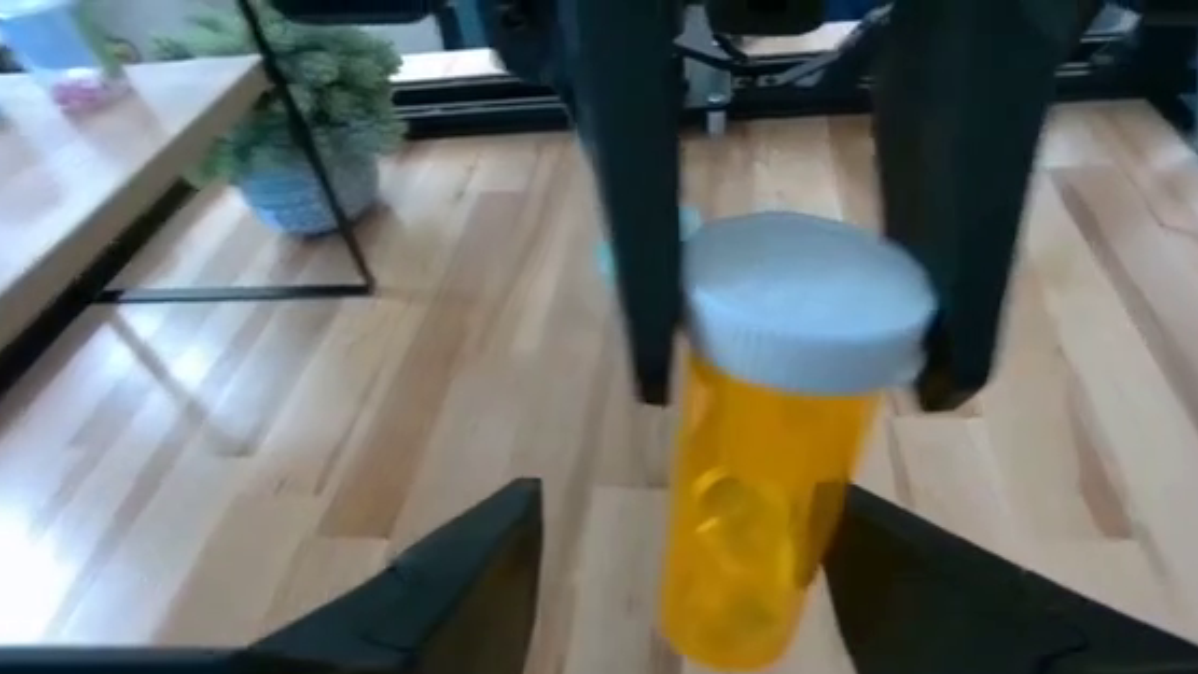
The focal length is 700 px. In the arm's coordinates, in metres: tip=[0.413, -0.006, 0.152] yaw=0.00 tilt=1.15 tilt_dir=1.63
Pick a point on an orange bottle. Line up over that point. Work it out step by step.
Orange bottle: pixel (768, 485)
Going straight down, the gripper lands at: (696, 515)
Error right in the picture: about 0.010 m
Error up in the picture: about -0.010 m (measured in the arm's xy plane; from this camera angle, the point appears above the landing spot)
Picture right, in the arm's axes = (cos(yaw), sin(yaw)) = (cos(0.00), sin(0.00)) = (1.000, 0.000)
Picture up, in the arm's axes = (-sin(yaw), cos(yaw)) = (0.000, 1.000)
Move = error right * picture right + error up * picture up = 0.010 * (1.000, 0.000) + (-0.010) * (0.000, 1.000) = (0.010, -0.010) m
Target = tip + move = (0.413, -0.006) + (0.010, -0.010) = (0.423, -0.016) m
Length of the move = sqrt(0.010^2 + (-0.010)^2) = 0.014 m
Lined up before moving (within 0.02 m)? 0.014 < 0.02, so yes
